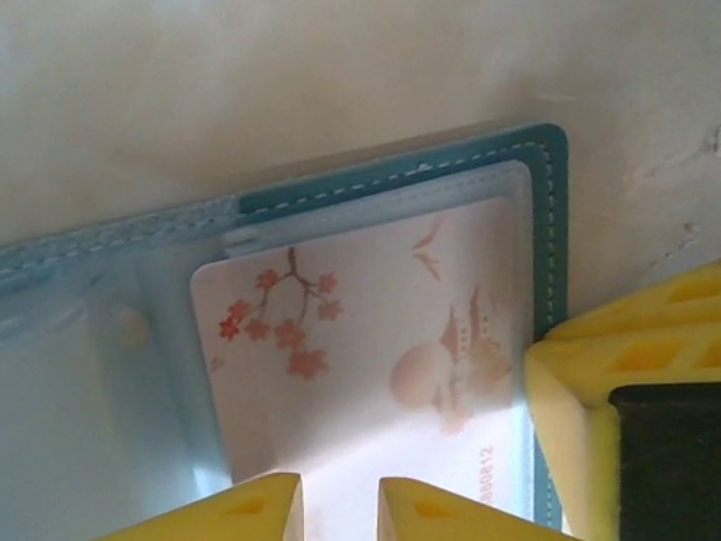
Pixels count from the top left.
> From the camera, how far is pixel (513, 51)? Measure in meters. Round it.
0.10
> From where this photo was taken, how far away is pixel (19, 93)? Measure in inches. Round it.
3
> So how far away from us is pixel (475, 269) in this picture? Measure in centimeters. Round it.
11
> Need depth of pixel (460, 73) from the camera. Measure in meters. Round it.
0.10
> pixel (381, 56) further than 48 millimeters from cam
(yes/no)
yes
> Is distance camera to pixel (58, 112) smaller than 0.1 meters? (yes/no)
yes
